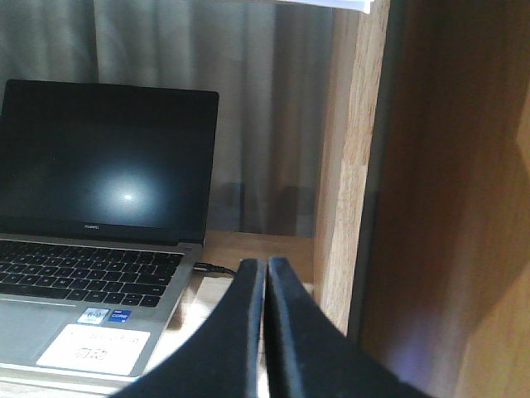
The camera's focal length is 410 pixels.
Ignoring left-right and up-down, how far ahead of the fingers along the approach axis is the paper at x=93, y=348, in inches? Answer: approx. 7.1 inches
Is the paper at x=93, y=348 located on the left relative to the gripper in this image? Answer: yes
